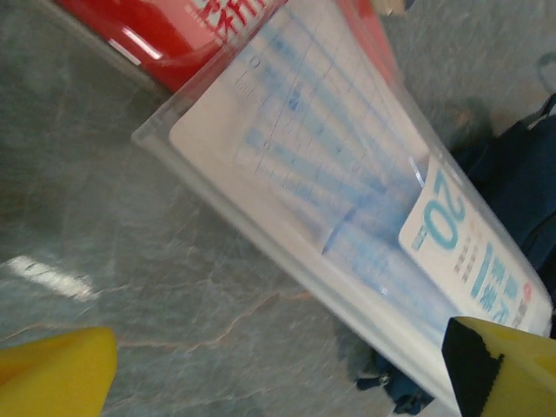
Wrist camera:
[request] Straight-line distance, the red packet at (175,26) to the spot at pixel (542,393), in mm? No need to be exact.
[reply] Close to 118 mm.
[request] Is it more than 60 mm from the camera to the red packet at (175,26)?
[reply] yep
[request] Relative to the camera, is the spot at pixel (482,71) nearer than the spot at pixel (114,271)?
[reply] nope
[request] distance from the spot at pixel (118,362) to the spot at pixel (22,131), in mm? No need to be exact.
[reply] Around 104 mm.
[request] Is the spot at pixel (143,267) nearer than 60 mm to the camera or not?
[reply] nope
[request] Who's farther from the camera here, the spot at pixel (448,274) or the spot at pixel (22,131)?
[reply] The spot at pixel (448,274), it's more distant.
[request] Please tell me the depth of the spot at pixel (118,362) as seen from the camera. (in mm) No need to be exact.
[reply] About 147 mm.
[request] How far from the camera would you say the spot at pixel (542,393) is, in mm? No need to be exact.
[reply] Looks like 60 mm.
